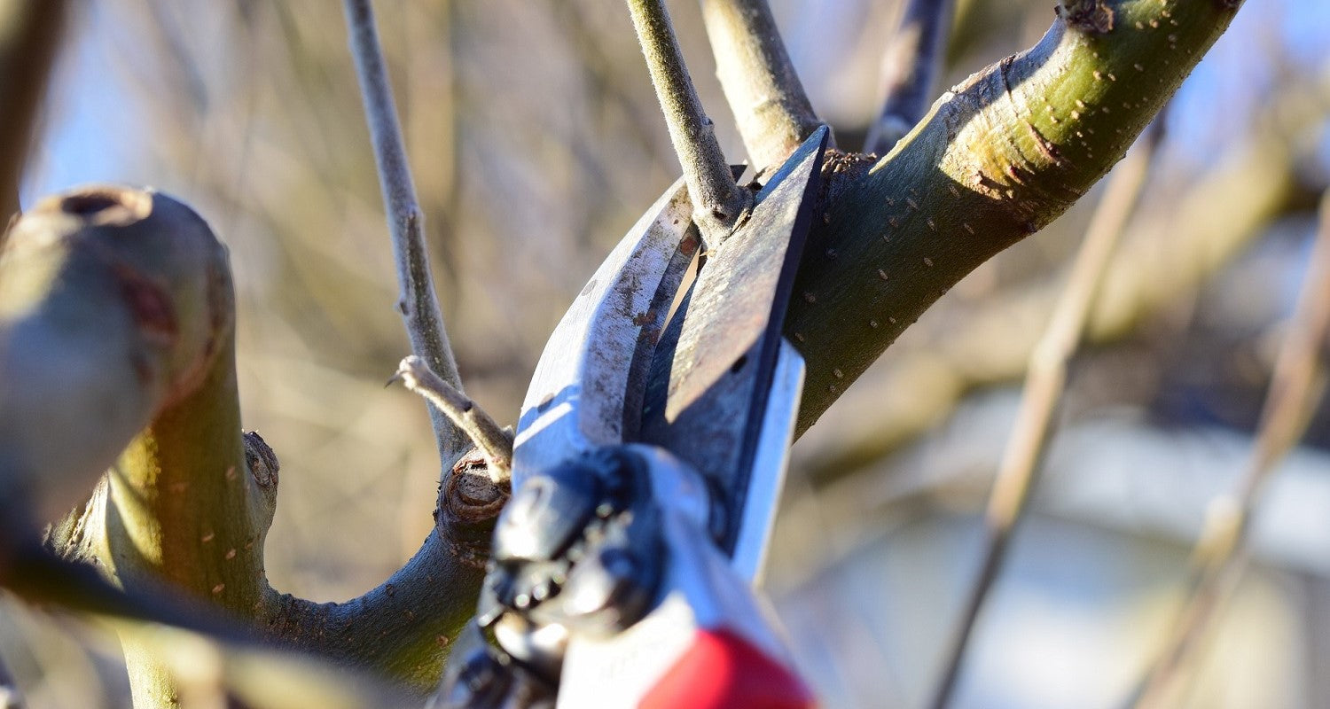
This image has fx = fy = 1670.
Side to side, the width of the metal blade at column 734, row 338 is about 0.017 meters.
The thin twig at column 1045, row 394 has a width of 0.009 meters.
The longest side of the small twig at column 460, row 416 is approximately 0.024 meters.
